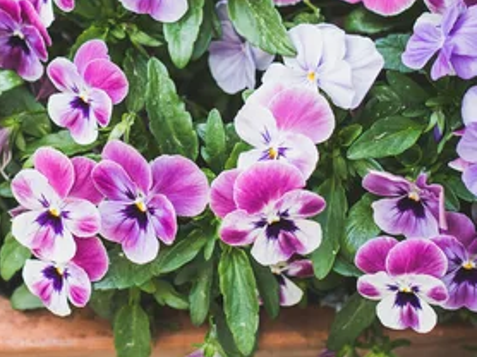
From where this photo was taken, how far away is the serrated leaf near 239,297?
About 0.578m

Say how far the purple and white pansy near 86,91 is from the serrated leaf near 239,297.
About 0.084m

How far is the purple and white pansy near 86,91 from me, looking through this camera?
About 0.578m

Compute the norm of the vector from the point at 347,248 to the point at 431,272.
About 0.031m

